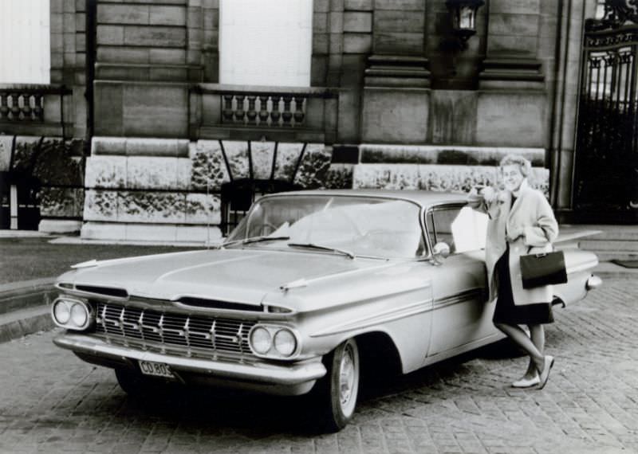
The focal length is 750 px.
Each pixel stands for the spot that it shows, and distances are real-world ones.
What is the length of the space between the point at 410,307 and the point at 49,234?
10.1m

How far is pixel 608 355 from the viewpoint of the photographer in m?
6.56

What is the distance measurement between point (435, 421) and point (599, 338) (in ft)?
10.4

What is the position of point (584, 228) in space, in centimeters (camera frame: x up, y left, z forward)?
(-2, -463, 1311)

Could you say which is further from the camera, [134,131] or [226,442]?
[134,131]

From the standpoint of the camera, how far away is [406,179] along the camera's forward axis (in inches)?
497

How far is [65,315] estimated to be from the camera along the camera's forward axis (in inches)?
186

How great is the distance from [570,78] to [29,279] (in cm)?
970

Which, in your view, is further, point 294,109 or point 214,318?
point 294,109

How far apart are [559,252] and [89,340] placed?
128 inches

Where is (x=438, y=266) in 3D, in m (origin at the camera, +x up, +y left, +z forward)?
(-0.28, -0.84, 5.28)

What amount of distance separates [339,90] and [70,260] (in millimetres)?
5541

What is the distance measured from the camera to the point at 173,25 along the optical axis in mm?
13008

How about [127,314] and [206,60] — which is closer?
[127,314]

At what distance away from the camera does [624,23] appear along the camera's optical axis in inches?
539

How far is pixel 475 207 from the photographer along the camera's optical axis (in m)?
5.80

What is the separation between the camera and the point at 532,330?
555 cm

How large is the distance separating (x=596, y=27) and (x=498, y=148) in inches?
123

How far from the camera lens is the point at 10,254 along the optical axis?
10797 mm

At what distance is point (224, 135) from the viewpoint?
43.3 ft

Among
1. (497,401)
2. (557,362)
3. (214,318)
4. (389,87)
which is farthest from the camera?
(389,87)

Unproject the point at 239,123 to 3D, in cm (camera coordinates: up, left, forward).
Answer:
(182, 140, 1328)

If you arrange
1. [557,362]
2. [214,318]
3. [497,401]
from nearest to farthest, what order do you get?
[214,318]
[497,401]
[557,362]
